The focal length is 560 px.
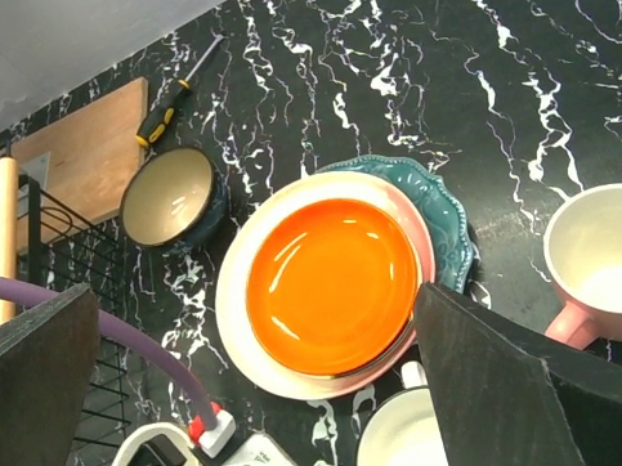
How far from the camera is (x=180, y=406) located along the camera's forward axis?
538 millimetres

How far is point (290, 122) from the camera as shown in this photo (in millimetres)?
642

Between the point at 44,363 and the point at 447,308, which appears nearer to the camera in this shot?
the point at 44,363

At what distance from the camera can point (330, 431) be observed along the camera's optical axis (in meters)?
0.468

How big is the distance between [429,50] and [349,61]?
0.305ft

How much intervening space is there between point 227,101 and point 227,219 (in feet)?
0.584

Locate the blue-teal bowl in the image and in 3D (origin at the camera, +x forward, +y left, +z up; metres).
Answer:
(170, 195), at (0.602, 0.155, 0.042)

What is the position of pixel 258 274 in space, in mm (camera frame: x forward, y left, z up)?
(498, 48, -37)

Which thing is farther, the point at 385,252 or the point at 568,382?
the point at 385,252

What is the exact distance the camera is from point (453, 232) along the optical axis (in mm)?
477

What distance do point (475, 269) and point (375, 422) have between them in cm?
15.7

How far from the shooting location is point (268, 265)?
501 millimetres

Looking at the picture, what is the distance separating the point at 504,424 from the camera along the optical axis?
100mm

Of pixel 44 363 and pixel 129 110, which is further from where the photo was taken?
pixel 129 110

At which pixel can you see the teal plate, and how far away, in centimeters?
(434, 198), 49.9 centimeters

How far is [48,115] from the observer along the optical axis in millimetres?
887

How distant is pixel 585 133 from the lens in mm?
491

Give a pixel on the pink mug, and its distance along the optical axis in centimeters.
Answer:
[620,256], 40.8 centimeters

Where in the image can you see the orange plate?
(336, 282)

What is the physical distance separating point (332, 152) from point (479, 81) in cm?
16.0

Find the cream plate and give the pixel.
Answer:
(241, 323)

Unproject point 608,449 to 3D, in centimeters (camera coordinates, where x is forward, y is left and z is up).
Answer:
(7.1, -3.6, -2.6)
